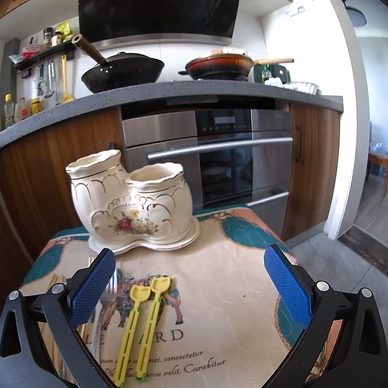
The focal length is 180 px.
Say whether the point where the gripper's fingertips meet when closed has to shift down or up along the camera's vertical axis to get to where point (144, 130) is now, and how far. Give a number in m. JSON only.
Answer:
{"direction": "up", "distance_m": 0.207}

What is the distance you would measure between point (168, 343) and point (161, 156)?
1.321 ft

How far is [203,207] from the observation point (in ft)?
1.971

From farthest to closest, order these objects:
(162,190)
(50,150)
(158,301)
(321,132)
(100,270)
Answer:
(321,132)
(50,150)
(162,190)
(158,301)
(100,270)

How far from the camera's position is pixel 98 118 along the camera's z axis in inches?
15.81

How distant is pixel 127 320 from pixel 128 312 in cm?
1.1

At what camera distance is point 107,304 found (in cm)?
17.7

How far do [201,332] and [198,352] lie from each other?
2.4 cm

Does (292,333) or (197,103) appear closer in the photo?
(292,333)

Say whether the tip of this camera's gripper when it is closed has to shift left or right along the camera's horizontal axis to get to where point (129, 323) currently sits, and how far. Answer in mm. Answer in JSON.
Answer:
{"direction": "left", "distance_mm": 67}

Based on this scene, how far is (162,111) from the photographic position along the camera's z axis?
19.42 inches

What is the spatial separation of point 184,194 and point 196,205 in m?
0.349

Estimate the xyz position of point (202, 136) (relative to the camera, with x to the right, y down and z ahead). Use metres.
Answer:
(0.026, -0.165, 0.514)

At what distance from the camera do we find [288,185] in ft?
2.292

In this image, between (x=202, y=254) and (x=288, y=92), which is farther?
(x=288, y=92)

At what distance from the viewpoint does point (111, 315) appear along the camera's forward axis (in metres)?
0.163

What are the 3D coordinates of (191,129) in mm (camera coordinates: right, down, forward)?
(-5, -183, 495)

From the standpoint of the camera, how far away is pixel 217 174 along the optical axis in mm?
574

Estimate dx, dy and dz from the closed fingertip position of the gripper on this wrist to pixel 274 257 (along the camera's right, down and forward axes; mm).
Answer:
(50, -1, -30)

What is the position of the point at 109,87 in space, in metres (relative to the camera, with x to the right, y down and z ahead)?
(-0.319, -0.406, 0.563)

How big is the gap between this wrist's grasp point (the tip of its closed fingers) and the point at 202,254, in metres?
0.137

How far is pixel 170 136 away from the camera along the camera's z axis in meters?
0.483

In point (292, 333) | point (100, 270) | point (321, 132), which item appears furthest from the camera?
point (321, 132)

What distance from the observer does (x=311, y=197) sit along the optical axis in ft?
2.609

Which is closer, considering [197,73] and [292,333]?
[292,333]

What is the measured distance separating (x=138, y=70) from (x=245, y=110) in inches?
16.46

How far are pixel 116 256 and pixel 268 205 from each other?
0.602 meters
